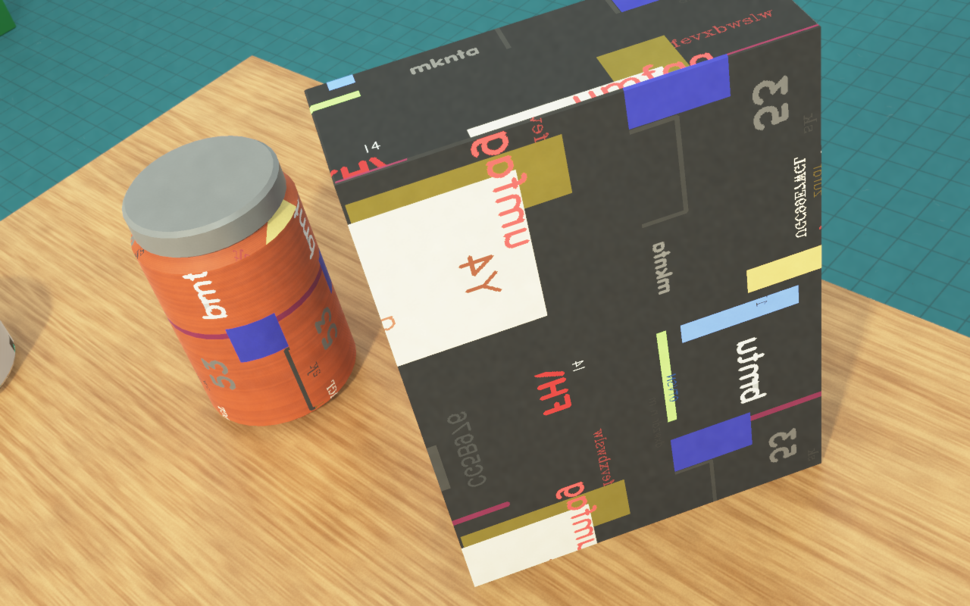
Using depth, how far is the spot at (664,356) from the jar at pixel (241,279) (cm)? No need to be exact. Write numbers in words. twenty centimetres
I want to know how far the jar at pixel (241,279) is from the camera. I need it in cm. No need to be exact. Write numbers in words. fifty-two centimetres
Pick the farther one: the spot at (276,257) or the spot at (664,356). the spot at (276,257)
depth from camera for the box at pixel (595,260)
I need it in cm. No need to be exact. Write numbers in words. forty centimetres
